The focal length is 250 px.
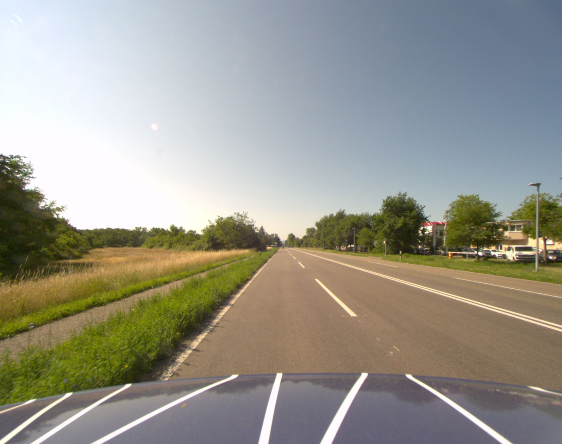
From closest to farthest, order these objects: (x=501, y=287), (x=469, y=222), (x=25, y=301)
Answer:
(x=25, y=301) → (x=501, y=287) → (x=469, y=222)

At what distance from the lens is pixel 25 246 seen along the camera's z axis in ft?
81.5

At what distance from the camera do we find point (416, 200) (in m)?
41.2

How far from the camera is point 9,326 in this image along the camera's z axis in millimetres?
5215

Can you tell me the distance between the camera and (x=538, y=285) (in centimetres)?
1020

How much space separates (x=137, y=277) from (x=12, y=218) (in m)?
17.9

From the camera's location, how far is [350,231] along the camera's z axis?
65.5 m

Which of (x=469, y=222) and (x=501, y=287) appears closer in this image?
(x=501, y=287)

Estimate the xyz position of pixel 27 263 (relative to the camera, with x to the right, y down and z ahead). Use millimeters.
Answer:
(-21831, 3604, 21379)

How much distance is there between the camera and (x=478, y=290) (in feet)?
28.6

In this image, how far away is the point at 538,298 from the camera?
7.48 meters

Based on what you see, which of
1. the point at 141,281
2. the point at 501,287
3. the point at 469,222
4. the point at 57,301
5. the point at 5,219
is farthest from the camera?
the point at 469,222

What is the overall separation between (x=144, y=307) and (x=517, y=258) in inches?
1425

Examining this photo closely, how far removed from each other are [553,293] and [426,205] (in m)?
36.3

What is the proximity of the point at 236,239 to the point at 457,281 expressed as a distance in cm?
5749

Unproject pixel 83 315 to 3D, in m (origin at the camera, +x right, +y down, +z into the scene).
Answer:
(-5.33, 2.54, 6.57)

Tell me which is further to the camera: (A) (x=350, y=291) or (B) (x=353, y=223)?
(B) (x=353, y=223)

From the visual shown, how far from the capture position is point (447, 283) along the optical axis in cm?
1010

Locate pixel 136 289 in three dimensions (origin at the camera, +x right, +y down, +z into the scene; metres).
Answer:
(-5.45, 2.55, 9.27)

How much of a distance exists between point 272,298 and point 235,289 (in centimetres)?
189

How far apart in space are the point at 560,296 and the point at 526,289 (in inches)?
49.0

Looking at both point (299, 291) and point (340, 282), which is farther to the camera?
point (340, 282)

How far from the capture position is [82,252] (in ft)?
139
